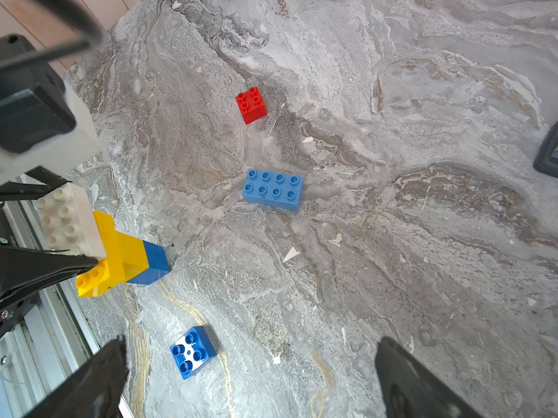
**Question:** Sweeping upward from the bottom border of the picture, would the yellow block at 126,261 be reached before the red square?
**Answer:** yes

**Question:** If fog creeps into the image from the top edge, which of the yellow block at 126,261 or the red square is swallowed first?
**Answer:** the red square

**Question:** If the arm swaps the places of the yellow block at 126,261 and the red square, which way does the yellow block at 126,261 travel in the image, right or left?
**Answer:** right

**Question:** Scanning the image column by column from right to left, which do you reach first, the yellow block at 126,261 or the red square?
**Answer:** the red square

